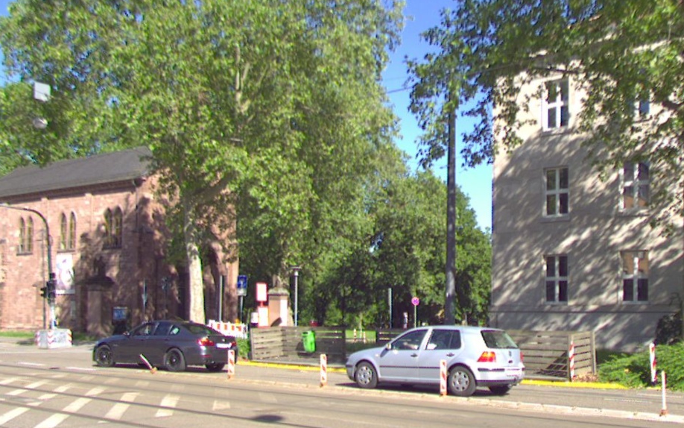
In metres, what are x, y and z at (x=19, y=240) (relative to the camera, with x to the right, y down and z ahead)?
(-22.50, 1.90, 53.24)

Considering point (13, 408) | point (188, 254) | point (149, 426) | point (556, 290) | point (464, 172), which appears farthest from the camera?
point (188, 254)

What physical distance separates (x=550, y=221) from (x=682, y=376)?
46.4 ft

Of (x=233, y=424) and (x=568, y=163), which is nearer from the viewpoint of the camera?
(x=233, y=424)

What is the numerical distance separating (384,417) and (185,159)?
19.5 m

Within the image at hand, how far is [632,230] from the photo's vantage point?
1099 inches

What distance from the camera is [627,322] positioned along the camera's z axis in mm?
27493

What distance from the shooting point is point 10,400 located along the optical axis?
14.9 metres

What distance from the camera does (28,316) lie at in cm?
5142

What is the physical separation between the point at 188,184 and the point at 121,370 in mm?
10868

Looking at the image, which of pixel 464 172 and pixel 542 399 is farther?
pixel 464 172

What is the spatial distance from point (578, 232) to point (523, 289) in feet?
10.8

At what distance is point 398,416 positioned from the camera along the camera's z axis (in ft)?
39.9

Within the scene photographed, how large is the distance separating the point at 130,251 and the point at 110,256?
199cm

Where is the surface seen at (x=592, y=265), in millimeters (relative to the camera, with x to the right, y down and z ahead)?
(9870, 1942, 28752)

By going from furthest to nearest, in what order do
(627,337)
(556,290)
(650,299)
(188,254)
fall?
(188,254) → (556,290) → (650,299) → (627,337)

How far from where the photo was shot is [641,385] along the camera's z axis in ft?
56.3

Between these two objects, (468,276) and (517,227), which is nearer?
(517,227)

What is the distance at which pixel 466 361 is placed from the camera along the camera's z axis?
14.5 metres

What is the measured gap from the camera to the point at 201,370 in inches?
810

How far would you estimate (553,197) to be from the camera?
30.4m

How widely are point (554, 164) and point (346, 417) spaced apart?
68.7 feet

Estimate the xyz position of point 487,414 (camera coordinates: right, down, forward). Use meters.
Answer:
(2.56, 3.38, 12.60)
